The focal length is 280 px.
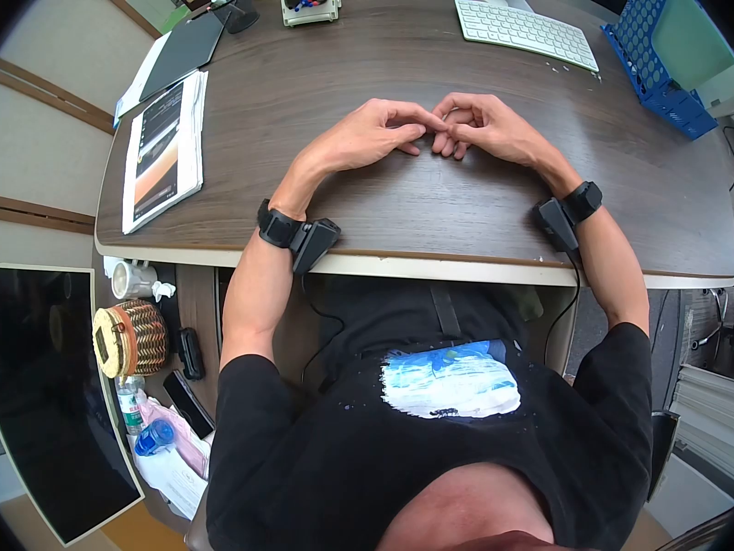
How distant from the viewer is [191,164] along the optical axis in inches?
14.73

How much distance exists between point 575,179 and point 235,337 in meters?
0.461

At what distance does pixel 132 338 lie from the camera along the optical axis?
40.0 centimetres

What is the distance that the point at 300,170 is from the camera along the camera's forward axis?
0.271m

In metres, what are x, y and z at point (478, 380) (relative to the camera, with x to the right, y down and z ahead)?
(0.122, 0.114, 0.275)

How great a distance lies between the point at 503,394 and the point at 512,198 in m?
0.238

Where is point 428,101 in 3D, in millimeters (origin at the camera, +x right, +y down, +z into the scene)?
(91, -256, 351)

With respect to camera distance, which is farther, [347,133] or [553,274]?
[553,274]

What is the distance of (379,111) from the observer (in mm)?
267

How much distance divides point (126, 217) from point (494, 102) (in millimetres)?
648

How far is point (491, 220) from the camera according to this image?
32.2 centimetres

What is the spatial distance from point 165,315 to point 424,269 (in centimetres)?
55.9

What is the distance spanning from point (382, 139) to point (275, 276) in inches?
7.64

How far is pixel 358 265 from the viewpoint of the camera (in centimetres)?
35.4

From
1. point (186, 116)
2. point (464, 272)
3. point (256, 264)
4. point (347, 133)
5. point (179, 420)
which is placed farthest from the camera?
point (179, 420)

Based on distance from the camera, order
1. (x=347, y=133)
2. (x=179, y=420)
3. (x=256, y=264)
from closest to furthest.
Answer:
(x=347, y=133)
(x=256, y=264)
(x=179, y=420)

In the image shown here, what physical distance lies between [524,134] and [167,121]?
61.7 cm

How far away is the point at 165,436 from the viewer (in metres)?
0.471

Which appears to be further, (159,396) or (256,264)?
(159,396)

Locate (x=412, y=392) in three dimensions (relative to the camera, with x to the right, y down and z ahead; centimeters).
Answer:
(5.0, 12.9, 29.1)

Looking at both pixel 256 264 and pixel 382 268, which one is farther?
pixel 382 268

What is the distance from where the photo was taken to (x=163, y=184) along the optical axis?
15.22 inches

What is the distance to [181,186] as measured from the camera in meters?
0.376
